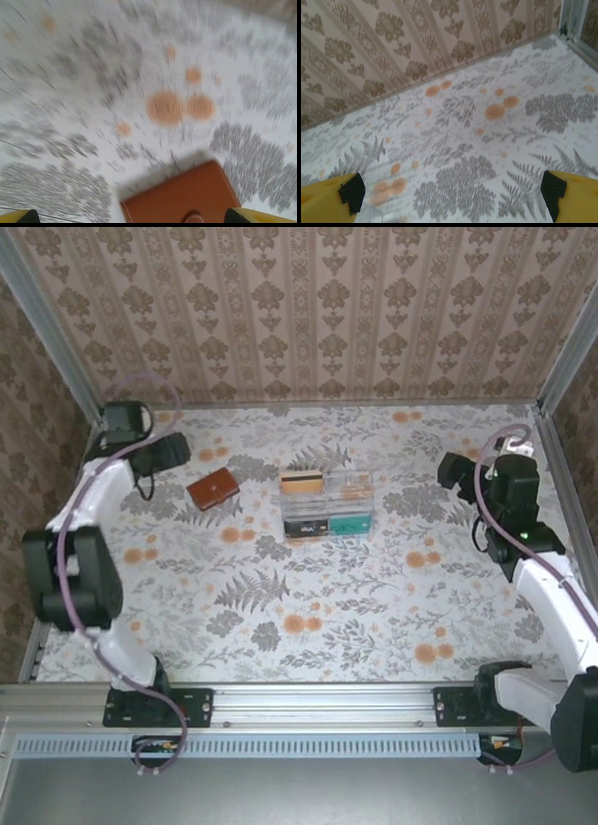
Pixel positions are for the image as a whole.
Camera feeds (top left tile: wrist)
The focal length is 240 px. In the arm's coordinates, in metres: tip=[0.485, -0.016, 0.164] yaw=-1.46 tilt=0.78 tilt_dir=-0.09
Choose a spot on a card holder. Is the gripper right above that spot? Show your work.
Card holder: pixel (173, 212)
Spot straight below the gripper: (102, 213)
Error right in the image: about 0.063 m
Error up in the image: about 0.001 m
Image right, in the arm's axes = (cos(yaw), sin(yaw)) = (cos(-1.46), sin(-1.46)) = (0.111, -0.994)
Image up, in the arm's axes = (-sin(yaw), cos(yaw)) = (0.994, 0.111)
Move = error right * image right + error up * image up = 0.063 * (0.111, -0.994) + 0.001 * (0.994, 0.111) = (0.008, -0.063) m
Goal = tip + move = (0.485, -0.016) + (0.008, -0.063) = (0.493, -0.079) m
Length of the move = sqrt(0.008^2 + (-0.063)^2) = 0.064 m
Lined up (within 0.02 m)? 0.064 >= 0.02, so no
